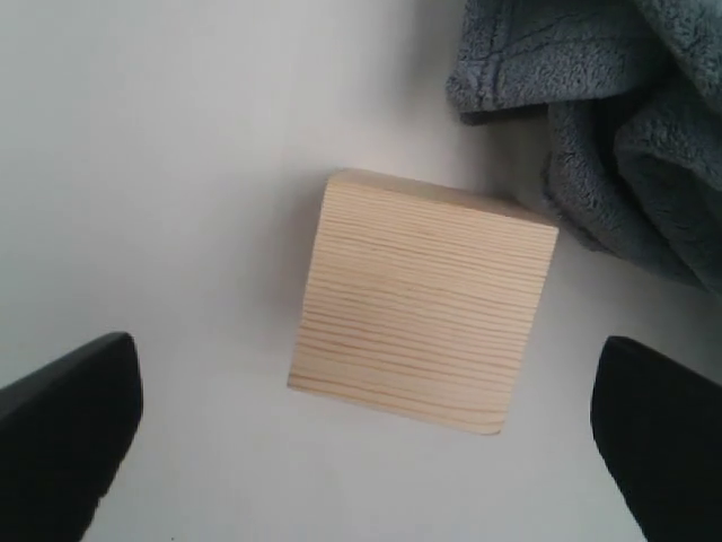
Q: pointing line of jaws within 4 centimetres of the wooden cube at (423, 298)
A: yes
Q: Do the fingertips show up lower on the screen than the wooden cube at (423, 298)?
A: yes
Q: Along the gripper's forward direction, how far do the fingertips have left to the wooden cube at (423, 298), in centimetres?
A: 7.0
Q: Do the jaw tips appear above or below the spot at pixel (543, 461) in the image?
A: above
